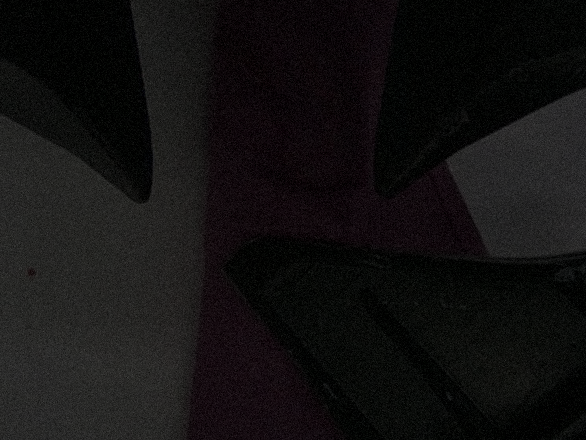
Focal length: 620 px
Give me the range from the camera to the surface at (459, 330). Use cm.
13
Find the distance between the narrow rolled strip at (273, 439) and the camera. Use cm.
17
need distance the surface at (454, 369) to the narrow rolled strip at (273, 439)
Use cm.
6
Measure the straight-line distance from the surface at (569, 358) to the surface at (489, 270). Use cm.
2
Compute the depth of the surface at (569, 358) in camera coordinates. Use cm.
12
